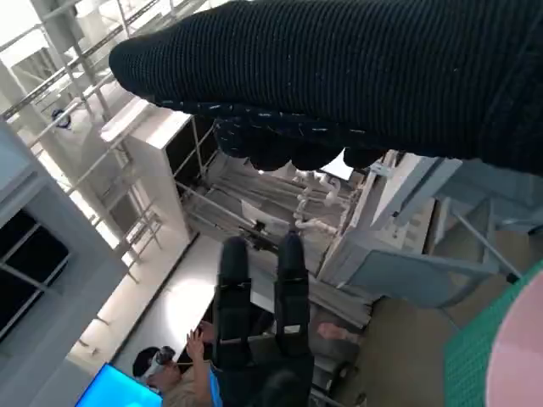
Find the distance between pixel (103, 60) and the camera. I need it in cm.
Roughly 256.8 centimetres.
